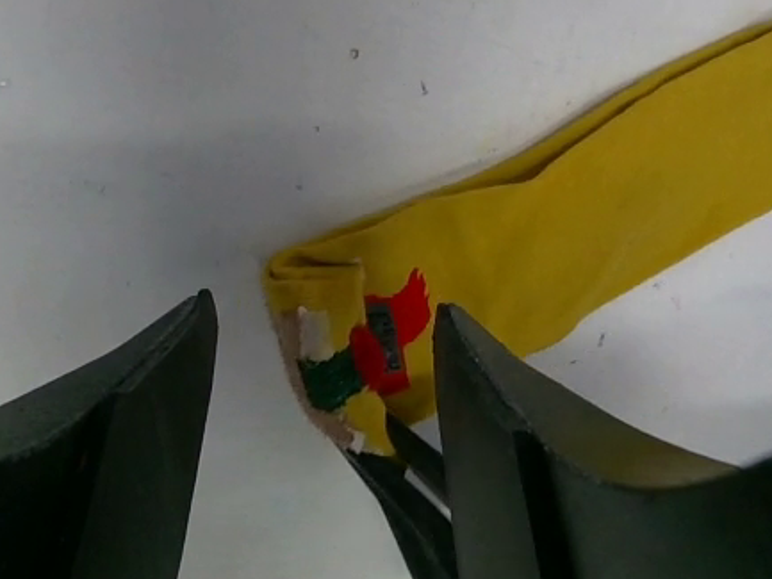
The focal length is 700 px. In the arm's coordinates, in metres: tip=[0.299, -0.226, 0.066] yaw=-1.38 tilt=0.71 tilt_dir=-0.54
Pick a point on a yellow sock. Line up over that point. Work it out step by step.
Yellow sock: at (705, 143)
Going straight down, the gripper lands at: (233, 230)
Error right in the picture ~ 0.186 m
Error up in the picture ~ 0.006 m
Picture right, in the arm's axes = (cos(yaw), sin(yaw)) = (cos(-1.38), sin(-1.38)) = (0.190, -0.982)
Picture up, in the arm's axes = (-sin(yaw), cos(yaw)) = (0.982, 0.190)
Move = error right * picture right + error up * picture up = 0.186 * (0.190, -0.982) + 0.006 * (0.982, 0.190) = (0.041, -0.182) m
Target = tip + move = (0.299, -0.226) + (0.041, -0.182) = (0.340, -0.408) m
Distance to move = sqrt(0.041**2 + (-0.182)**2) = 0.187 m
Lined up before the move (within 0.02 m)? 0.187 >= 0.02, so no
